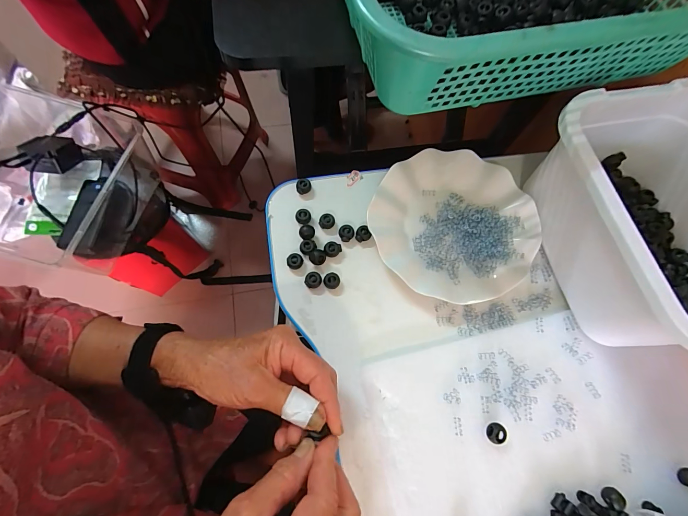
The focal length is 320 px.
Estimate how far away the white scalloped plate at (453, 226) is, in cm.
36.9
